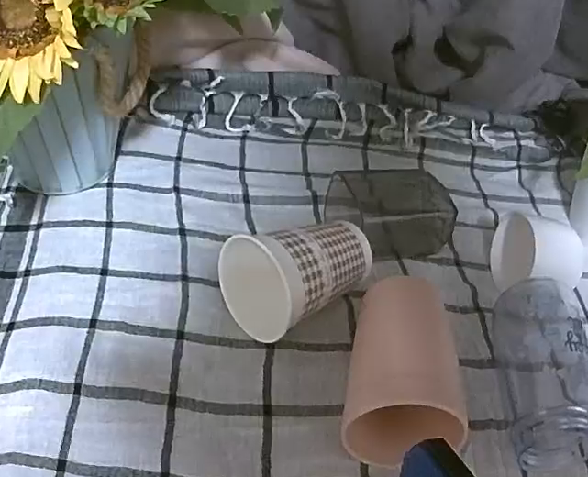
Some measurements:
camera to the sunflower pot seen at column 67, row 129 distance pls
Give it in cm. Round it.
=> 42
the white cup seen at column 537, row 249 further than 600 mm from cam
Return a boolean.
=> False
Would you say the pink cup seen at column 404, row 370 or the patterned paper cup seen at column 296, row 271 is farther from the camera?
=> patterned paper cup
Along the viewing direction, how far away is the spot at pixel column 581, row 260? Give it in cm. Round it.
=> 44
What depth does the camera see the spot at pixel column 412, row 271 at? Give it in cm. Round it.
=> 46
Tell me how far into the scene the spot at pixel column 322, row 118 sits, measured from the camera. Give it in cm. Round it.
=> 59
